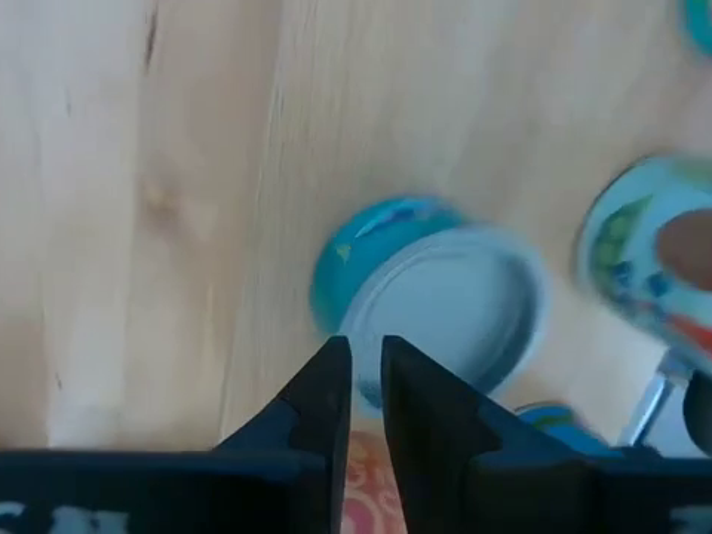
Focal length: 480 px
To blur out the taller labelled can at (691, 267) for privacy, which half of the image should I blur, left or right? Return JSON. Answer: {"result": "right"}
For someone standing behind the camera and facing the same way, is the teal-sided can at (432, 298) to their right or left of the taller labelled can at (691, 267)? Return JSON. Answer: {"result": "left"}
